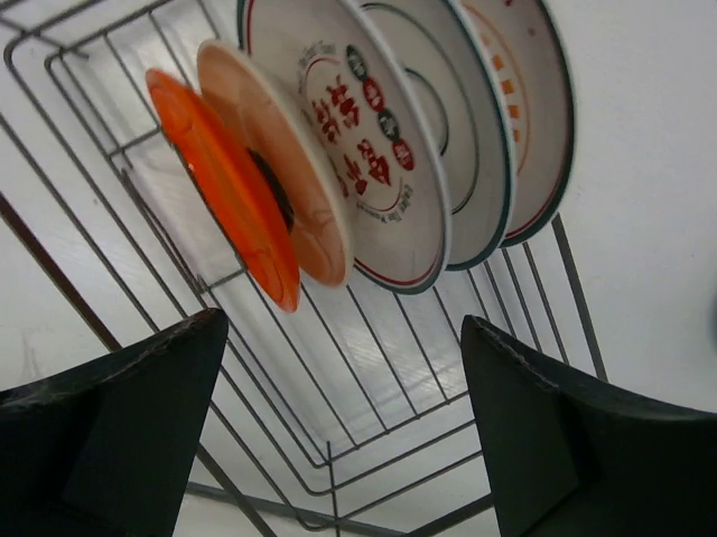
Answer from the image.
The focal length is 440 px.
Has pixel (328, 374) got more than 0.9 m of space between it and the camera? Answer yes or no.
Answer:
No.
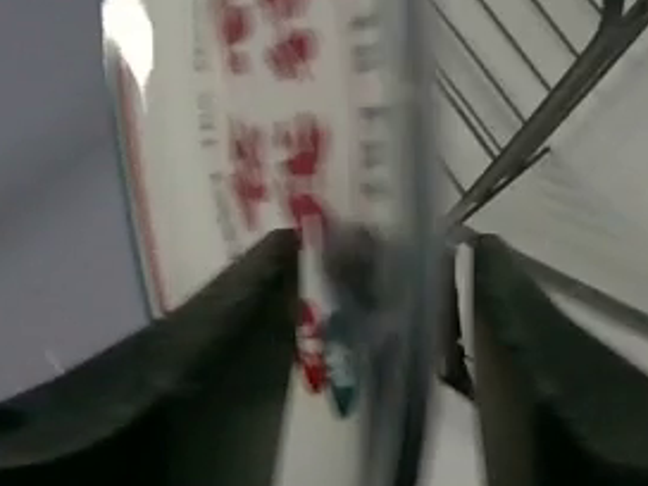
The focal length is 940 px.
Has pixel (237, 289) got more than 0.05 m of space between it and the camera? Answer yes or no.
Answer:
Yes.
